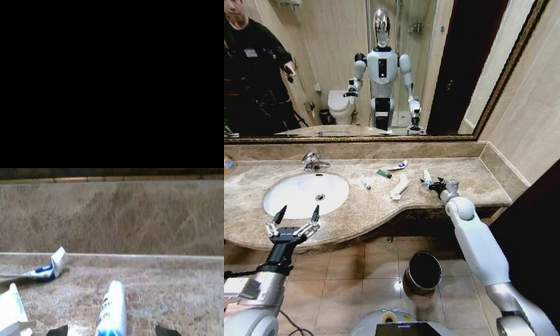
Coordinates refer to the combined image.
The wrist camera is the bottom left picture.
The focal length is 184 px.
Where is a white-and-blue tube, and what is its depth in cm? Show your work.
Location: (109, 316)
Edges: (99, 315), (125, 316)
Size in pixels = √((125 - 99)² + (316 - 315)²) = 26 px
Real size ≈ 3.4 cm
Distance = focal length × real size / size in pixels = 184 × 3.4 / 26 = 24.1 cm
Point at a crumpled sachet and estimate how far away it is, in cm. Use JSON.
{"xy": [41, 271], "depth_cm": 35.8}
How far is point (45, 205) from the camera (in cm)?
41.2
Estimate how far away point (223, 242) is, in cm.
38.1
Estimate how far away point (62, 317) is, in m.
0.282
